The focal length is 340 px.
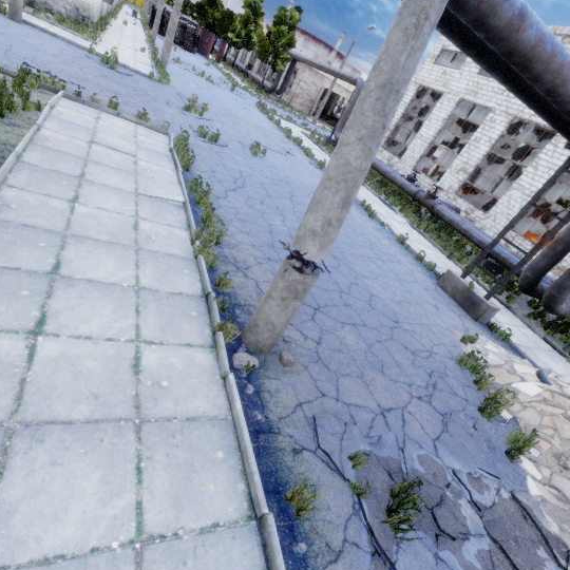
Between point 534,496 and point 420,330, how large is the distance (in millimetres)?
3456

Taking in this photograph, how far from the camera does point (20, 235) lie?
170 inches

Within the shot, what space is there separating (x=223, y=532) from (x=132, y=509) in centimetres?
78

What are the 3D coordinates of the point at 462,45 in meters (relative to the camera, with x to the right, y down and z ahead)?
(3.09, -4.18, 6.02)

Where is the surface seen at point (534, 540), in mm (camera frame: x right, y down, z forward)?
(3087, 3178, 4439)

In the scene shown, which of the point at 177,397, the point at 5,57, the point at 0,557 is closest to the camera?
the point at 0,557

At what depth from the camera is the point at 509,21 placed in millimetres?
4862

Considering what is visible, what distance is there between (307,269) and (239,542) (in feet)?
9.04

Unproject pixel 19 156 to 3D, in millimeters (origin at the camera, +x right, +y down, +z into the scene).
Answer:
(-4775, -2306, 5765)

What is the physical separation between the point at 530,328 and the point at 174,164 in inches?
504

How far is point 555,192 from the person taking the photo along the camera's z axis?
3436 centimetres

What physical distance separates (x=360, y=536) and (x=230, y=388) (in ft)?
6.33

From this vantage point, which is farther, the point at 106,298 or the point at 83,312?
the point at 106,298

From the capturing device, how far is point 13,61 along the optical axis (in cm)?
949

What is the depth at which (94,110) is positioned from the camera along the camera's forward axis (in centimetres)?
942

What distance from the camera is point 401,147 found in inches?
1213

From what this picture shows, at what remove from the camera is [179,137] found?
10.3 m

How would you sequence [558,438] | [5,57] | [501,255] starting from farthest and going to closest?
[501,255], [5,57], [558,438]

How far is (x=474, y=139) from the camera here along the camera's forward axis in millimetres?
22220

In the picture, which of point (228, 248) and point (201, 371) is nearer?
point (201, 371)

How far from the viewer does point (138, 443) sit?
3.05 meters

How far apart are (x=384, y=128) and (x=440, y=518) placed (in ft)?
14.3

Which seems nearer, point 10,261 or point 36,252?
point 10,261
